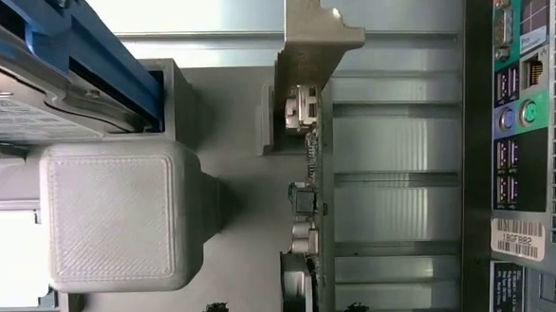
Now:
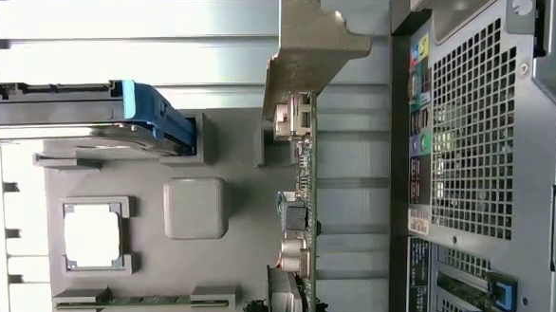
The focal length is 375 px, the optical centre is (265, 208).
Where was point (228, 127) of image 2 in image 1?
[217, 95]
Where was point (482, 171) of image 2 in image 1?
out of view
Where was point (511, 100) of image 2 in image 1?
out of view
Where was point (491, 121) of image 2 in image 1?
out of view
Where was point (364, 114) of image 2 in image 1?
[420, 78]
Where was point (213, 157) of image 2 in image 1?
[194, 139]
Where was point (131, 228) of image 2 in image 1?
hidden
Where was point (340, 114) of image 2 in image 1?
[384, 78]
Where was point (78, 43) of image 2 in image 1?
out of view
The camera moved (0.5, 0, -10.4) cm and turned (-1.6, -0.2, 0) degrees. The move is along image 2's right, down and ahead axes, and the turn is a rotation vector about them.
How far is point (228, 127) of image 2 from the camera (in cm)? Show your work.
Same point in image 1: (217, 95)
Lens distortion: small
Without the rotation = (217, 95) rotated by (1.6, 0.2, 0) degrees = (218, 84)
Shift in y = 84 - 127 = -43 px
Pixels from centre = 84 - 208 = -124 px
Depth = (focal length * move down - pixels from centre * move ahead) / shift = (375 * 0 - (-124) * (-10.4)) / (-43) = (0 - 1289.6) / (-43) = -1289.6 / (-43) = 30.0 cm
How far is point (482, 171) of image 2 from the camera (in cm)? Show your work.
Same point in image 1: out of view, so can't triangulate
Estimated depth ~ 20.5 cm
